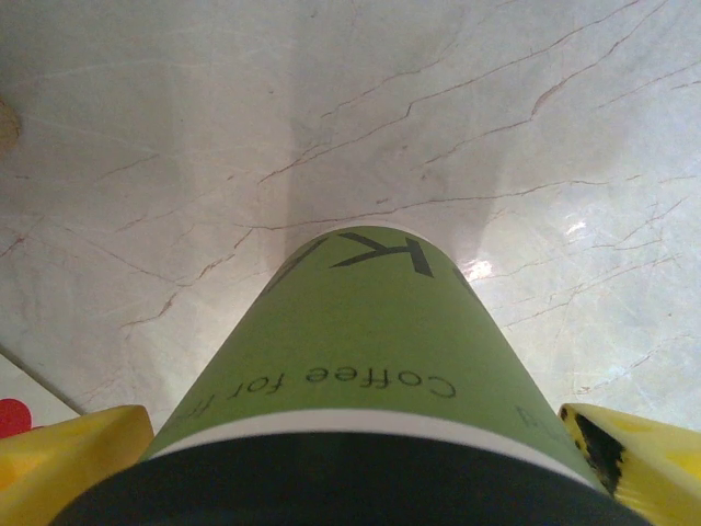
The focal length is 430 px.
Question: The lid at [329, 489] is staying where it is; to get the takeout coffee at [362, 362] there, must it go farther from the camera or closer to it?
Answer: Closer.

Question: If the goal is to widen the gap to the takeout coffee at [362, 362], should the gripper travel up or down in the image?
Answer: Down.

